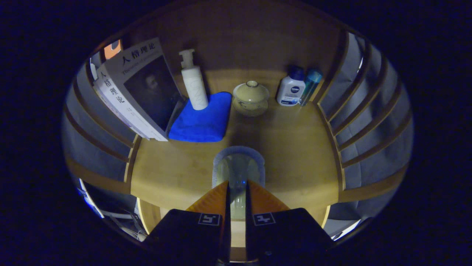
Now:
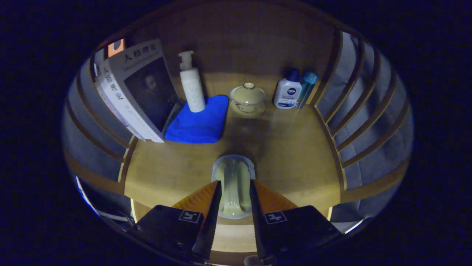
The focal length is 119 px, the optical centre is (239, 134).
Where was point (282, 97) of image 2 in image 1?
[285, 95]
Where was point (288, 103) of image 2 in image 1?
[292, 101]
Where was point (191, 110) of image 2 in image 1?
[194, 108]
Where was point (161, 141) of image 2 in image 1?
[165, 140]
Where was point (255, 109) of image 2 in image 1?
[258, 108]
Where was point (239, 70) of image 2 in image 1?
[241, 68]
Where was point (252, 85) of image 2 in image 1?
[255, 83]
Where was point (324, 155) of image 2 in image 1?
[325, 154]
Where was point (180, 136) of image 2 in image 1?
[184, 135]
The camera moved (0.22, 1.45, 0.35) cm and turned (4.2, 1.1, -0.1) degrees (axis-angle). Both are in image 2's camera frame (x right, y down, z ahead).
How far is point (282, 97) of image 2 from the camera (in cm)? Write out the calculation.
Match in image 1: (285, 95)
Lens distortion: too large to triangulate
Depth: about 26.7 cm
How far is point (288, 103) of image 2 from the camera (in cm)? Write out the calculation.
Match in image 1: (292, 101)
Lens distortion: too large to triangulate
Depth: about 28.1 cm
